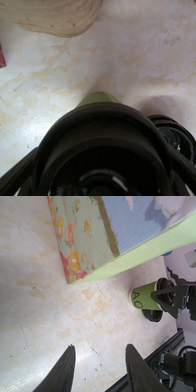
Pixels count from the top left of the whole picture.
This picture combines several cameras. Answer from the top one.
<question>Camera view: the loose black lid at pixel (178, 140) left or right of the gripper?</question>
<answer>right</answer>
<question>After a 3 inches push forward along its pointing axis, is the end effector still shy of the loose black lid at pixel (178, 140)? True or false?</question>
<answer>False.</answer>
